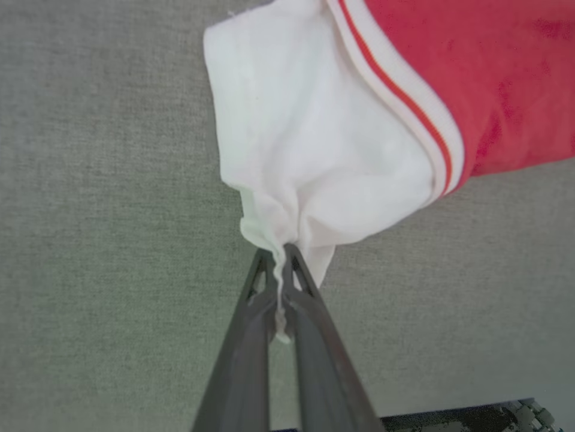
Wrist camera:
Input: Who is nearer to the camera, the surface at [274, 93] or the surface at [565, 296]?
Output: The surface at [274, 93]
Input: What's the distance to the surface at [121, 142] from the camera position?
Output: Approx. 11 centimetres
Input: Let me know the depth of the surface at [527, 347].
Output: Approx. 17 centimetres
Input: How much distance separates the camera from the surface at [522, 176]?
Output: Approx. 15 centimetres
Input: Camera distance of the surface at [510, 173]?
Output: Approx. 15 centimetres
